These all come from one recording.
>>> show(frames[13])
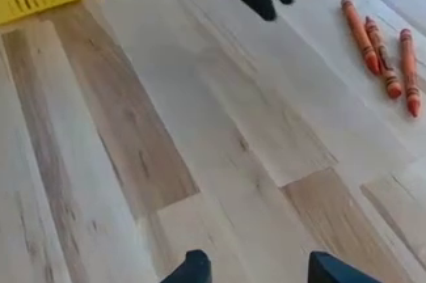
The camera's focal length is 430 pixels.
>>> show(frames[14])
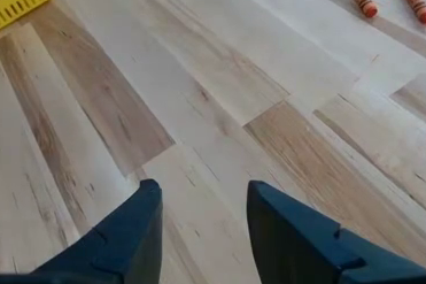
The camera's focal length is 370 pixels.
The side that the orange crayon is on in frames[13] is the right.
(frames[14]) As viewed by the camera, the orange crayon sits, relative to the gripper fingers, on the right.
